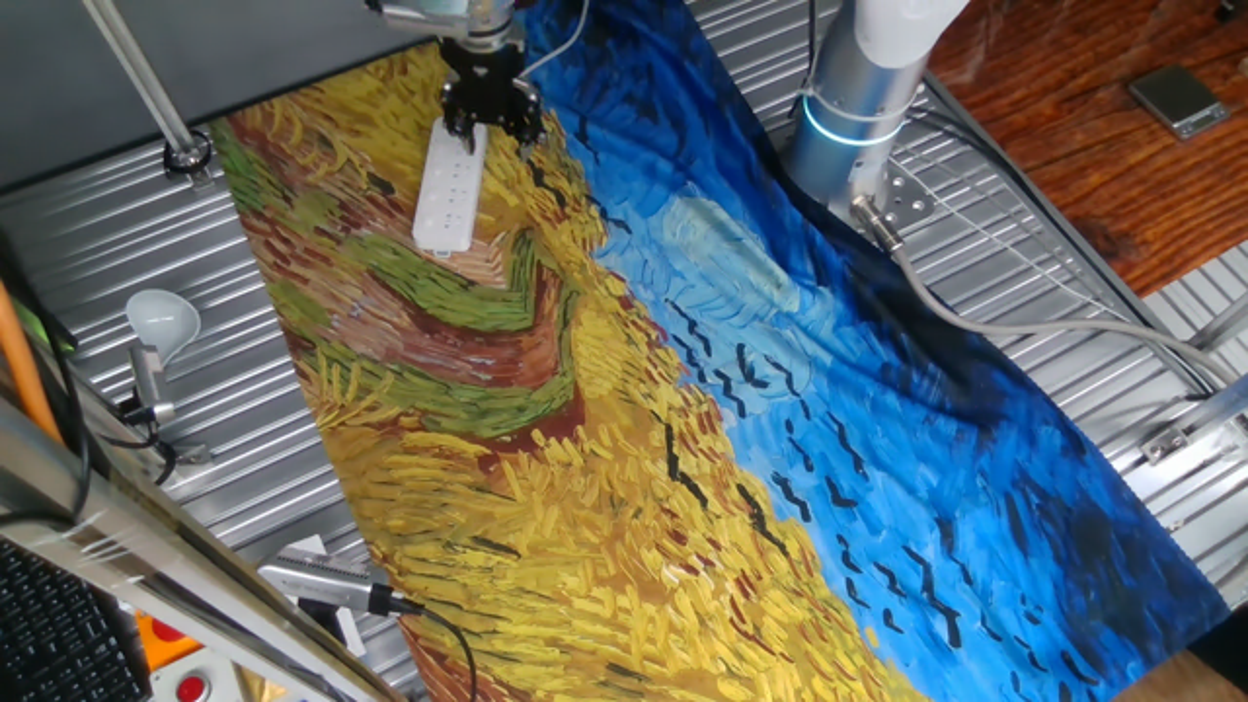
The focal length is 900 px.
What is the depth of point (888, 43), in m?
0.943
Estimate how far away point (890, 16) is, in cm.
90.7
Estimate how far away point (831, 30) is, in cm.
100.2
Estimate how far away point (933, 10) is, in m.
0.904
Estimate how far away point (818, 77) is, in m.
1.051
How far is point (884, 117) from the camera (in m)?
1.046
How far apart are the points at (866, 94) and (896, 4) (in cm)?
13.0
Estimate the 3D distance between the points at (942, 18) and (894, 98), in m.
0.117
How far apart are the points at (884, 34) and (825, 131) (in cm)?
17.0
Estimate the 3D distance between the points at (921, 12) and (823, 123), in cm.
19.7
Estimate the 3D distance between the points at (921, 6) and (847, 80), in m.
0.126
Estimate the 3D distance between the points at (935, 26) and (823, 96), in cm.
15.8
